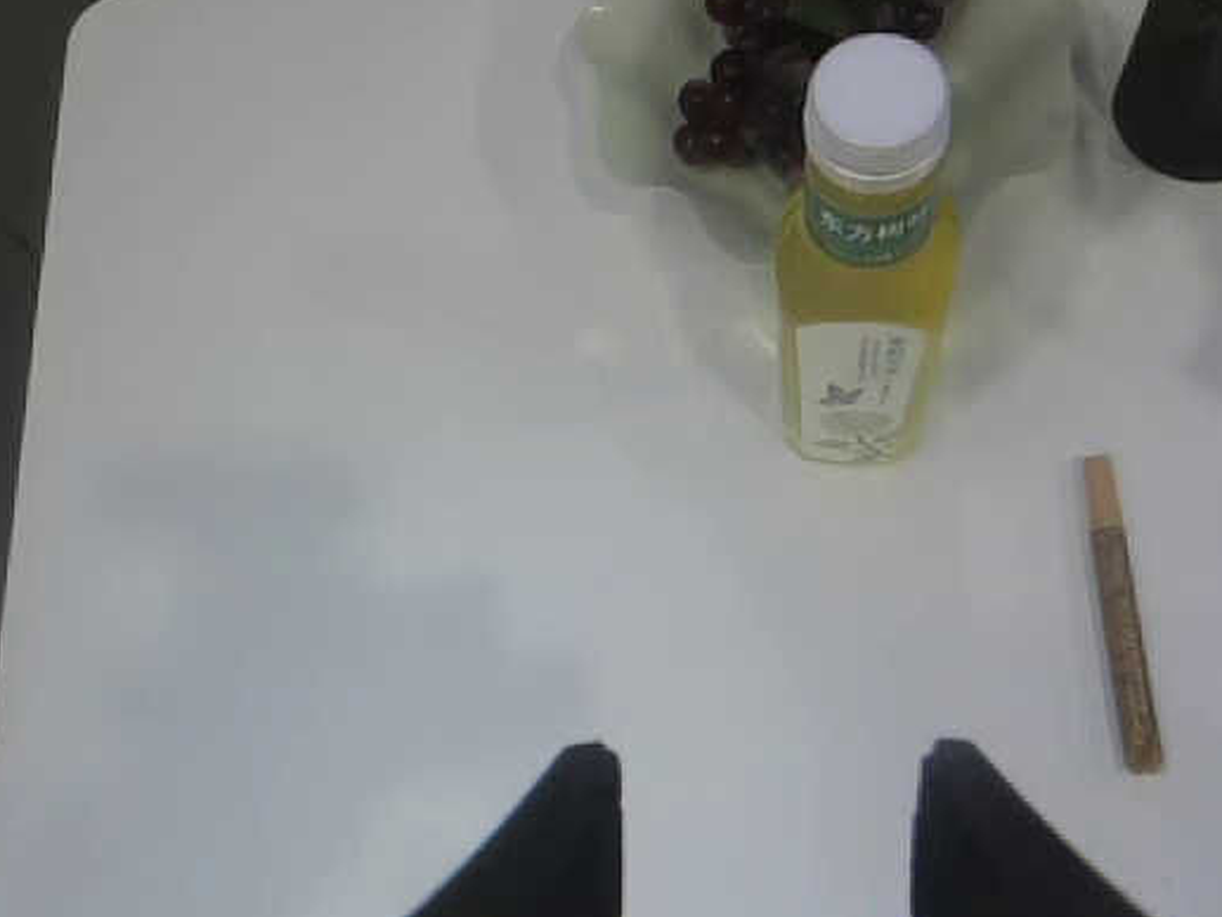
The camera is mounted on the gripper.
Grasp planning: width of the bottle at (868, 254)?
I'd say 5.8 centimetres.

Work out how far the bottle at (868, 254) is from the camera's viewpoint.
35.9 centimetres.

